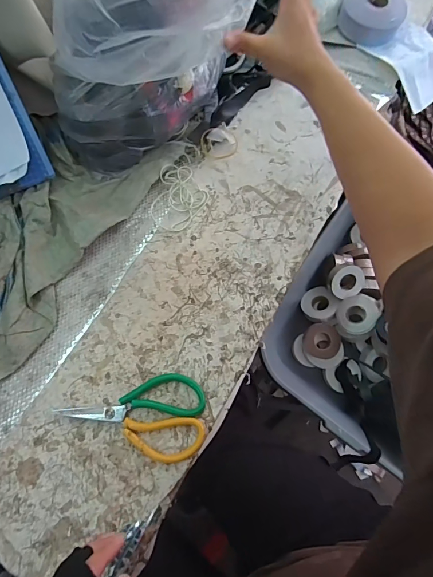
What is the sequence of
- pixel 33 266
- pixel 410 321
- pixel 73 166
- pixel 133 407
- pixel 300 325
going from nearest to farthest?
1. pixel 410 321
2. pixel 133 407
3. pixel 33 266
4. pixel 73 166
5. pixel 300 325

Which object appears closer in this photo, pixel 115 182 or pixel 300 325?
pixel 115 182

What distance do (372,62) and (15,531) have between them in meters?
0.938

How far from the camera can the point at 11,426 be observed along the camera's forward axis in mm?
460

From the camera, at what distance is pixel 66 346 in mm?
499

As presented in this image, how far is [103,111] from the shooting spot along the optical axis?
1.624 ft

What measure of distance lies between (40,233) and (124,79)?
253mm

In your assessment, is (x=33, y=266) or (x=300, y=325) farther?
(x=300, y=325)

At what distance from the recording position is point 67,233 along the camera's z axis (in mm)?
542

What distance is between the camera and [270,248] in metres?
0.556

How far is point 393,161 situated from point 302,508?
1.590ft

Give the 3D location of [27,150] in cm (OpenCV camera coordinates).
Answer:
(-28.7, -21.1, 52.9)

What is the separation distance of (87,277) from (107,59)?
29.7 cm

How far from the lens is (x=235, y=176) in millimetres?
604

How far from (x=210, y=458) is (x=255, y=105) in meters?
0.626

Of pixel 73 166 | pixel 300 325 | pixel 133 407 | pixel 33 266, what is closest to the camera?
pixel 133 407

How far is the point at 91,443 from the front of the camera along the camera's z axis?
454 millimetres

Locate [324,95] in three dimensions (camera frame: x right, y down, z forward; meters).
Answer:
(0.115, -0.207, 0.388)

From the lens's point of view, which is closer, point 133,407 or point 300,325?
point 133,407

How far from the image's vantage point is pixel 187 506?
0.570m

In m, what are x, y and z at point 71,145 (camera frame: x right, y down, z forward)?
(-0.246, -0.243, 0.593)

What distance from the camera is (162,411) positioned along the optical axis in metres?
0.468

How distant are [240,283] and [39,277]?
296 millimetres
